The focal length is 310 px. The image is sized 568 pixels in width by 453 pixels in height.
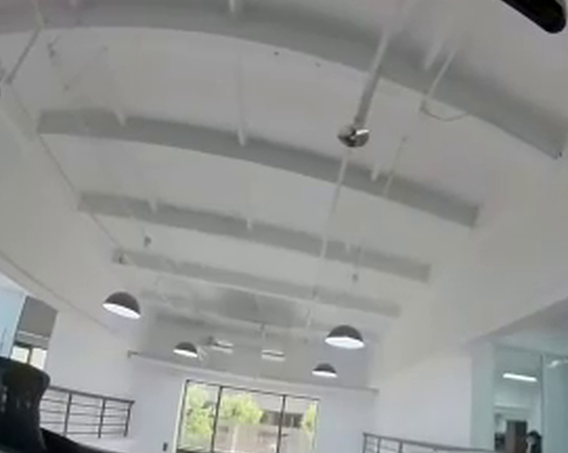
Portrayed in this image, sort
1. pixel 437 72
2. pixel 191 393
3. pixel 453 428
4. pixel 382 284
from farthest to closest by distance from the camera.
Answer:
pixel 191 393
pixel 382 284
pixel 453 428
pixel 437 72

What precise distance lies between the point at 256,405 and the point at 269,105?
483.6 cm

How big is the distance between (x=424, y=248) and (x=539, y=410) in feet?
9.539

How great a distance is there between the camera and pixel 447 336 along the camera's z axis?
348.7 centimetres

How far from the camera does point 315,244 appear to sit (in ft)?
15.566

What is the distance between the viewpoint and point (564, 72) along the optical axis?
1.837 metres

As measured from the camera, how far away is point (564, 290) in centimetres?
186.2

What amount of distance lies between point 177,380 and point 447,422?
505.9 cm

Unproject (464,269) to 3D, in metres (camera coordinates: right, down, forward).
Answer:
(2.208, 0.449, 3.588)

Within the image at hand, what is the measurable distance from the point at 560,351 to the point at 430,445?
232.4 cm

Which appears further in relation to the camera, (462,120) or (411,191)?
(411,191)

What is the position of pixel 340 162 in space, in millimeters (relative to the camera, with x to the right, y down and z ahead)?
(586, -716, 3691)

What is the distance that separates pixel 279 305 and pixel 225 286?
1105 millimetres

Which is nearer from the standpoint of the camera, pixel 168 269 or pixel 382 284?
pixel 382 284

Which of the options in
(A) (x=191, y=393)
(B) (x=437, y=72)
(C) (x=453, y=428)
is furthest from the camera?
(A) (x=191, y=393)

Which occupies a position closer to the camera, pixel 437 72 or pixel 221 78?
pixel 437 72

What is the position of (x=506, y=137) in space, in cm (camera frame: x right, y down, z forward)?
(172.4, -88.3, 231.3)

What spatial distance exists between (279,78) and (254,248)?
8.620 feet

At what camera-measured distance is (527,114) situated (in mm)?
2262

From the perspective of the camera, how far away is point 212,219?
4.969m

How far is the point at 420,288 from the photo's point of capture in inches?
184.36

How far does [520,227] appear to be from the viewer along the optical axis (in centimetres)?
270.3

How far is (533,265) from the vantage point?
2.348 metres
